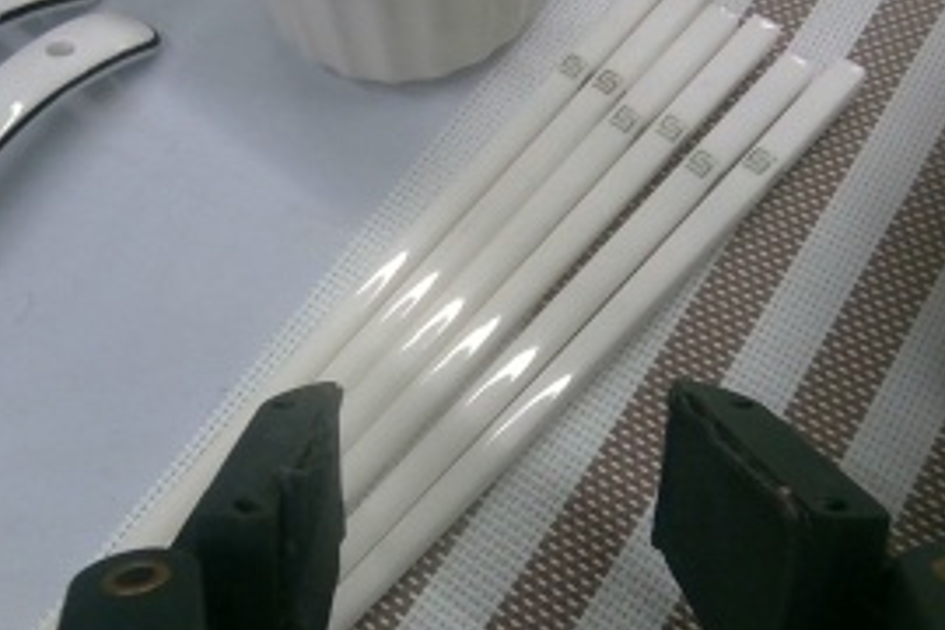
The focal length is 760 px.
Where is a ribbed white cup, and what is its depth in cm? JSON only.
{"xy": [390, 22], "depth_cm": 13.9}
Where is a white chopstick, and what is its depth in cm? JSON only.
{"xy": [446, 484], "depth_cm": 12.6}
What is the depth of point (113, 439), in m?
0.134
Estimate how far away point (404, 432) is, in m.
0.127
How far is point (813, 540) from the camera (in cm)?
6.8
